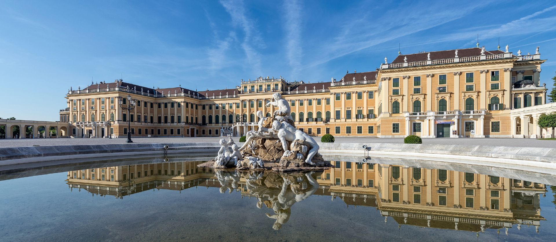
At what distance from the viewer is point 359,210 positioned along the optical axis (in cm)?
522

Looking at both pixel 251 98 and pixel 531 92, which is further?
pixel 251 98

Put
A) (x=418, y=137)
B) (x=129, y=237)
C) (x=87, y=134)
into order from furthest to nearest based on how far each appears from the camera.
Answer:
(x=87, y=134) > (x=418, y=137) > (x=129, y=237)

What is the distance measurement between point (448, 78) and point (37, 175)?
45.8 m

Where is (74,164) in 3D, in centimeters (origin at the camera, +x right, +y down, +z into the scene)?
(-977, 207, 1175)

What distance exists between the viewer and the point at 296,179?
8.28 metres

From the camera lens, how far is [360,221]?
4637mm

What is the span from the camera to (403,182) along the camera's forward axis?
25.6 ft

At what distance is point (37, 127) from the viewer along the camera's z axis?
5494 cm

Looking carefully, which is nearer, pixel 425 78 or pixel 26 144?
pixel 26 144

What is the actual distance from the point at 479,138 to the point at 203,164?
35.9m

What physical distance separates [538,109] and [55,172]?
150ft

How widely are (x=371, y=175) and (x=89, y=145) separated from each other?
50.3 feet

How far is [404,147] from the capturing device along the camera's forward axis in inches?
605

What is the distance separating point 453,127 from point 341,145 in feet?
93.5

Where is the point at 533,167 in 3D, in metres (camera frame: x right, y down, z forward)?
(10.54, 1.94, 10.08)

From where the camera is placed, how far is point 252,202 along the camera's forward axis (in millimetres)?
5711

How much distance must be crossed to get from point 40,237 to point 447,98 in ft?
148

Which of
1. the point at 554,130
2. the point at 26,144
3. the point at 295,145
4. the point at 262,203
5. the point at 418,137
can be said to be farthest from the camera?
the point at 554,130

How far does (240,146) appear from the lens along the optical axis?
1869 cm

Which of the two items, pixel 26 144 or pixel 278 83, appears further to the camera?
pixel 278 83

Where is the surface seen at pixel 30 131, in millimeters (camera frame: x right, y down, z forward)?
(-70215, 2873, 69250)

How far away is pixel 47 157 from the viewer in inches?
484
